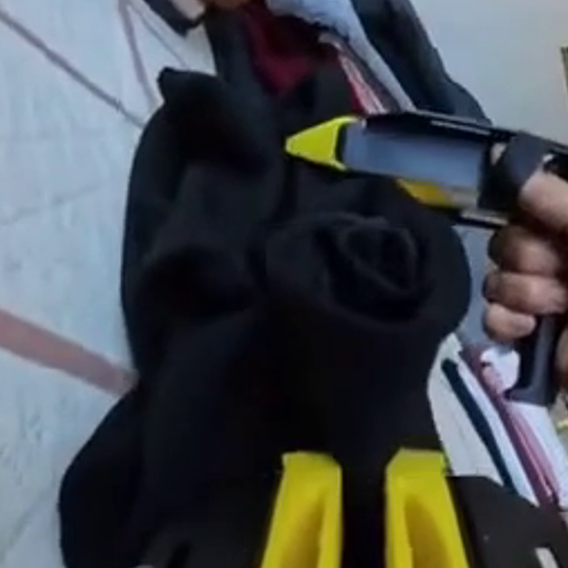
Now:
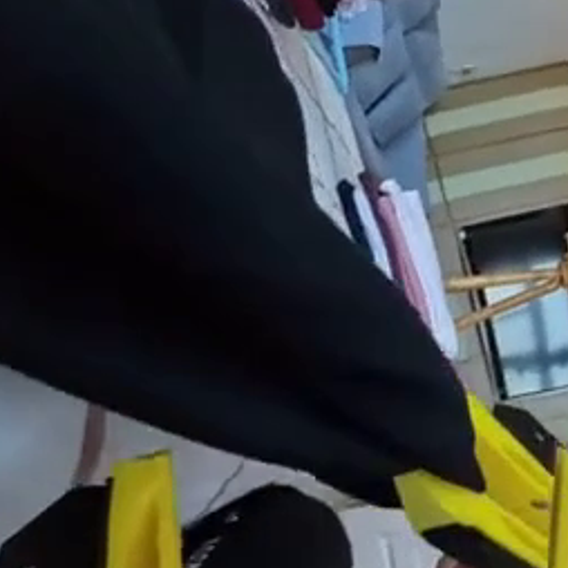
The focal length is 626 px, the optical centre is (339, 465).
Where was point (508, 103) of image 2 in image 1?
out of view
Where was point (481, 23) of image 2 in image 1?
hidden
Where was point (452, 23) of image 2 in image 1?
hidden
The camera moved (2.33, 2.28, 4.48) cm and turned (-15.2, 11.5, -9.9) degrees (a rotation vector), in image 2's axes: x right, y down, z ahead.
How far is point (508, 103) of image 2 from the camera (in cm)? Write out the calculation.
In image 1: out of view, so can't triangulate
Depth ≈ 372.8 cm
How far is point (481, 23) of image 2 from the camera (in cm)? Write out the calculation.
In image 1: hidden, so can't triangulate
Depth ≈ 308.2 cm
